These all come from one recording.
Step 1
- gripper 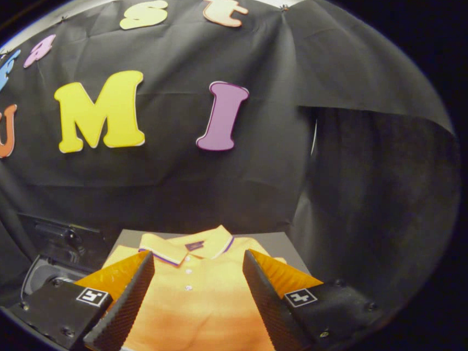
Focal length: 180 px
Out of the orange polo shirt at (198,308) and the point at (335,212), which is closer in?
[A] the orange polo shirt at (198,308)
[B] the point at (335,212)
A
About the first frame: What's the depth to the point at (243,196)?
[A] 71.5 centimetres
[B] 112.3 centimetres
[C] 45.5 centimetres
A
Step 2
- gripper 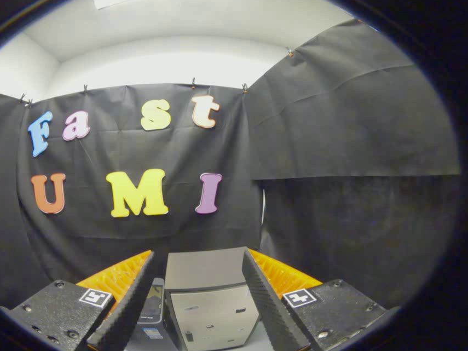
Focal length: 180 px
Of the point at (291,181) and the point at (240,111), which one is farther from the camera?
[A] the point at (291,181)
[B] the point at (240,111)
B
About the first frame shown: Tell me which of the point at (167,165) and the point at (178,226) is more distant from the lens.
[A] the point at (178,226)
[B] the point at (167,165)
A
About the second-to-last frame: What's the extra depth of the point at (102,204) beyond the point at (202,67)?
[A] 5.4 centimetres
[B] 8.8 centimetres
B
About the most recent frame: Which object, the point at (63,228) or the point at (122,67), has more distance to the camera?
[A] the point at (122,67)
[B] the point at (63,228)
A
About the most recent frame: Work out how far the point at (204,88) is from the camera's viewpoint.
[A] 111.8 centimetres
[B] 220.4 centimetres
A
